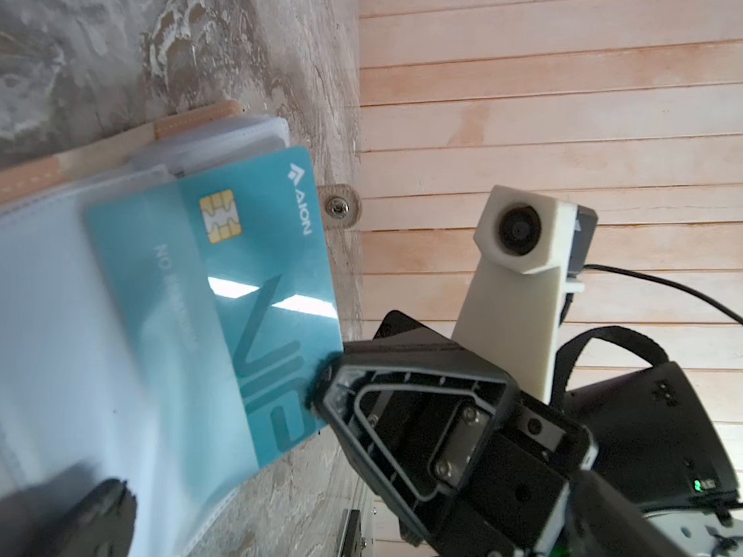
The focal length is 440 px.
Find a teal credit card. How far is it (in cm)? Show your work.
Position in the image: (254, 252)
Edges: (192, 175), (284, 452)
Size in the image = sqrt((284 - 192)^2 + (452 - 175)^2) = 292 px
Real size ≈ 8.0 cm
Distance = focal length * real size / size in the image = 440 * 8.0 / 292 = 12.1 cm
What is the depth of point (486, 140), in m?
0.69
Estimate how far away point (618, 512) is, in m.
0.08
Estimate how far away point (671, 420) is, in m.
0.20
